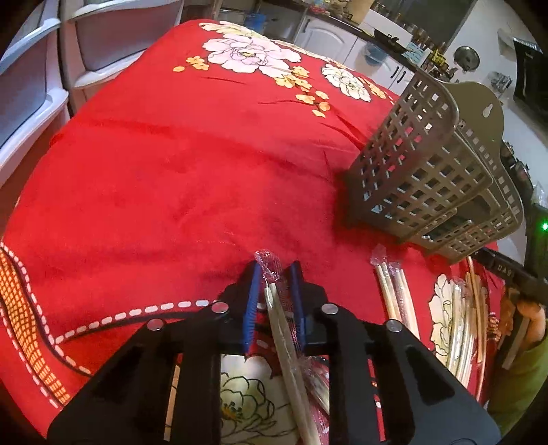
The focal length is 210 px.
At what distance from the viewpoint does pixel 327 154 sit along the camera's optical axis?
18.8 centimetres

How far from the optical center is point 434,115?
0.086 metres

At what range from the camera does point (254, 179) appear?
0.474 ft

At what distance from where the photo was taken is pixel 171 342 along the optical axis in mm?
63

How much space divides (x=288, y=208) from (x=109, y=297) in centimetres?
12.3

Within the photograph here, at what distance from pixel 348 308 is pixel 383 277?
39mm

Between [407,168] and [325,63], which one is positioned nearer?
[407,168]

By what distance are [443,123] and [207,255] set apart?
15.0 cm

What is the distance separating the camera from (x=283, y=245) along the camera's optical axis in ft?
0.420

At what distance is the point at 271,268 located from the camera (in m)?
0.119

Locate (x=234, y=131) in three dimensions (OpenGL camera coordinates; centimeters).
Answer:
(-3.2, 7.2, -16.3)

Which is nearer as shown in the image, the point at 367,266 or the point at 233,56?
the point at 367,266

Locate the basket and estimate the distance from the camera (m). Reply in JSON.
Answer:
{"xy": [428, 178], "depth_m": 0.106}

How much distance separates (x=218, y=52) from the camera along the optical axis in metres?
0.242

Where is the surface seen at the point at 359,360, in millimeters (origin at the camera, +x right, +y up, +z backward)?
(27, -45, -52)

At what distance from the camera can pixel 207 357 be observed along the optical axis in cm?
5.5

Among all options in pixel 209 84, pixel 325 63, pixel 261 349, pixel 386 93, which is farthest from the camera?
pixel 386 93

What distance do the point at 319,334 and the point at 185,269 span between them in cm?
7.3
